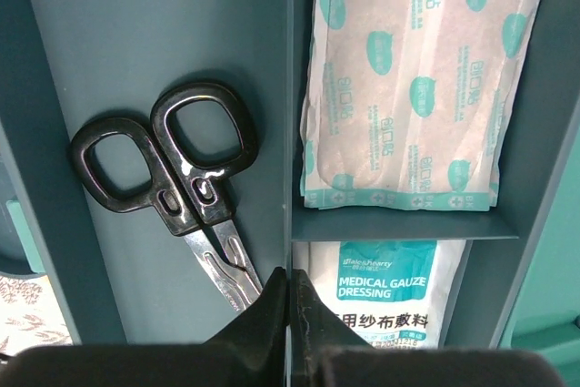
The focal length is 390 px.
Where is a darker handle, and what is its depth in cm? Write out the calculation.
Pixel: (201, 177)
Endpoints: (174, 169), (253, 125)
Size in pixels = sqrt((253 - 174)^2 + (169 - 125)^2) = 90 px
Physical size ≈ 3.0 cm
Depth = focal length * physical size / size in pixels = 390 * 3.0 / 90 = 13.0 cm
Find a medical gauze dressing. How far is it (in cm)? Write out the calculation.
Pixel: (417, 59)
Endpoints: (305, 102), (512, 105)
Size in pixels = sqrt((512 - 305)^2 + (105 - 102)^2) = 207 px
Physical size ≈ 6.8 cm
Depth = focal length * physical size / size in pixels = 390 * 6.8 / 207 = 12.8 cm
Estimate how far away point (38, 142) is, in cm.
11.6
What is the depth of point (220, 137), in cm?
13.3
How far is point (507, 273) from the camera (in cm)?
13.7
